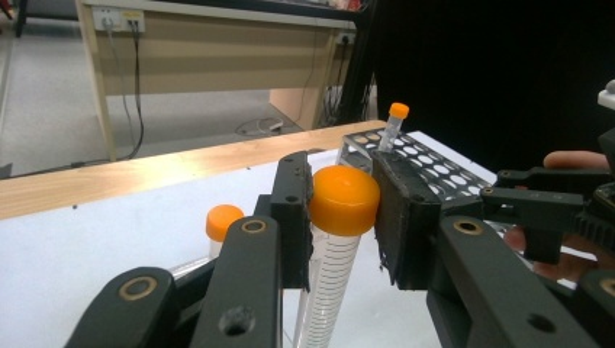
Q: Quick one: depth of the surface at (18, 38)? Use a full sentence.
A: By my estimate, the surface at (18, 38) is 2.74 meters from the camera.
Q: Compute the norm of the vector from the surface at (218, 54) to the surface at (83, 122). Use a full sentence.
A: Measured point to point, the surface at (218, 54) and the surface at (83, 122) are 0.95 meters apart.
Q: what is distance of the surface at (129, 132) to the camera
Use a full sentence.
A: From the viewpoint of this photo, the surface at (129, 132) is 1.69 meters away.
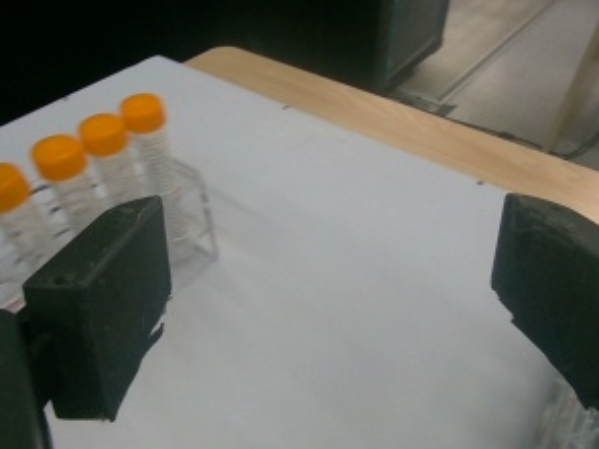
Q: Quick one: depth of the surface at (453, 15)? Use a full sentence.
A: By my estimate, the surface at (453, 15) is 2.41 meters from the camera.
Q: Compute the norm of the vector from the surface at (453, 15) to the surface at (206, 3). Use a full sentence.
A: Measured point to point, the surface at (453, 15) and the surface at (206, 3) are 1.62 meters apart.
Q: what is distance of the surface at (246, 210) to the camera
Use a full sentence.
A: From the viewpoint of this photo, the surface at (246, 210) is 0.34 meters away.
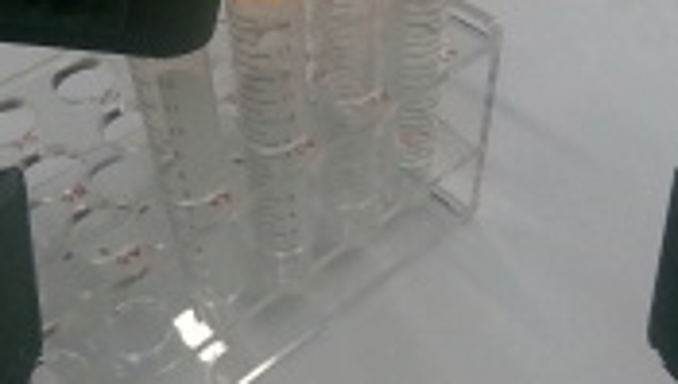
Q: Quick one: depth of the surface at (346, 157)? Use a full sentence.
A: By my estimate, the surface at (346, 157) is 0.22 meters from the camera.
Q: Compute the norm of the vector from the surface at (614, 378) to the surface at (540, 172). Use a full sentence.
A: Measured point to point, the surface at (614, 378) and the surface at (540, 172) are 0.08 meters apart.
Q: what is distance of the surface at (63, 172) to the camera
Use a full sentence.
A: From the viewpoint of this photo, the surface at (63, 172) is 0.20 meters away.
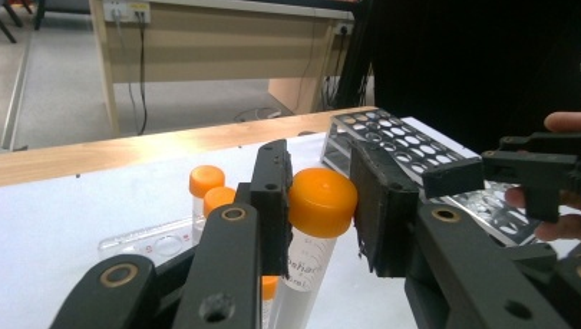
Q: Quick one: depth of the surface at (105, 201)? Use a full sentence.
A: By my estimate, the surface at (105, 201) is 0.32 meters from the camera.
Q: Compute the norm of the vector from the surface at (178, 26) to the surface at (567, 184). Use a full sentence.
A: Measured point to point, the surface at (178, 26) and the surface at (567, 184) are 1.49 meters apart.
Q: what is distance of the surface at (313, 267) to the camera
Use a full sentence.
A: From the viewpoint of this photo, the surface at (313, 267) is 0.10 meters away.
